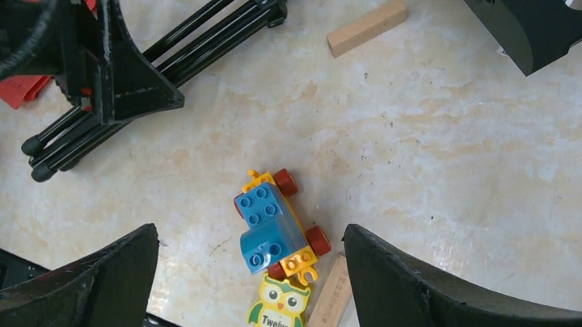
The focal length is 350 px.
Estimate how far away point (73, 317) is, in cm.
7.8
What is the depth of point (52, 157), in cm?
37.9
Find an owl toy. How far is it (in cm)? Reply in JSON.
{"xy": [276, 312], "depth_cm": 32.9}
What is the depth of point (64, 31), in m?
0.258
